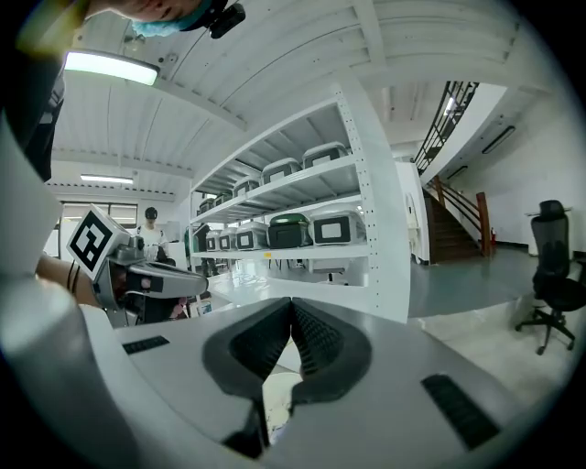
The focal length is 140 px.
camera-to-pixel (x=321, y=176) distance (m) = 0.79
pixel (x=183, y=187) camera distance (m) = 3.46
pixel (x=183, y=187)–pixel (x=378, y=277) distance (m) = 5.00
dist pixel (x=400, y=151) to pixel (x=321, y=176) (m) = 6.98
